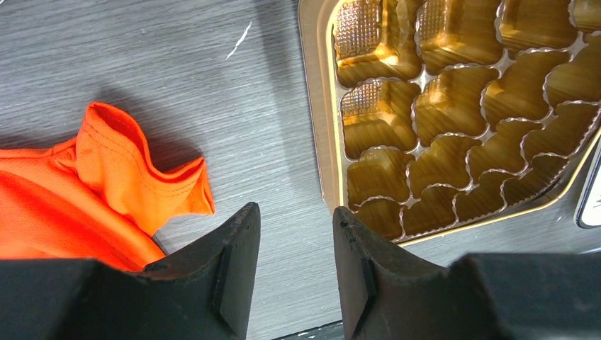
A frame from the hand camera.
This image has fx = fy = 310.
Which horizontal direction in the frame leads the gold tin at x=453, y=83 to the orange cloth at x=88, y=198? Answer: Left.
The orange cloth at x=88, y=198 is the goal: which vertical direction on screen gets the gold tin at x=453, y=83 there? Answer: Down.
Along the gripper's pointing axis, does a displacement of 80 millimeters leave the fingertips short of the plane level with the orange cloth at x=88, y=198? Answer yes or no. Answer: No.
